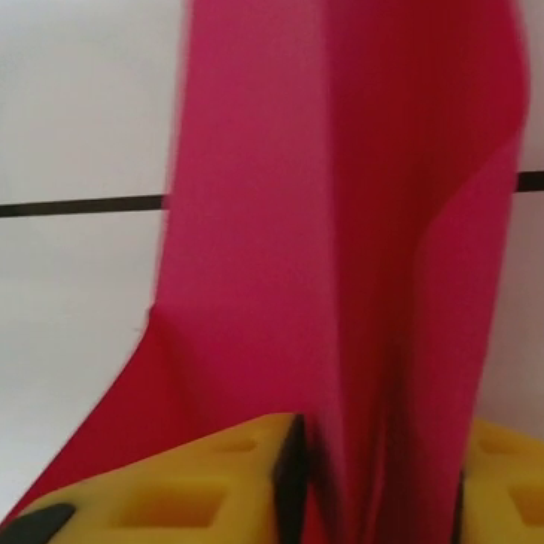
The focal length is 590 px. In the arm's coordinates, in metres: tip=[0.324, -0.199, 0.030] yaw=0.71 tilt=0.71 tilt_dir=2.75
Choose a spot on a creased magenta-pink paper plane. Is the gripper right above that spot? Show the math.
Creased magenta-pink paper plane: at (322, 11)
Where the gripper would land: (415, 417)
Offset right in the picture ≈ -0.013 m
Offset up in the picture ≈ 0.081 m
Picture right, in the arm's axes = (cos(yaw), sin(yaw)) = (cos(0.71), sin(0.71)) = (0.758, 0.652)
Picture up, in the arm's axes = (-sin(yaw), cos(yaw)) = (-0.652, 0.758)
Move = offset right · picture right + offset up · picture up = -0.013 · (0.758, 0.652) + 0.081 · (-0.652, 0.758) = (-0.063, 0.053) m
Target = tip + move = (0.324, -0.199) + (-0.063, 0.053) = (0.261, -0.146) m
Length of the move = √((-0.063)² + 0.053²) = 0.082 m
Lined up (within 0.02 m)? 0.082 ≥ 0.02, so no
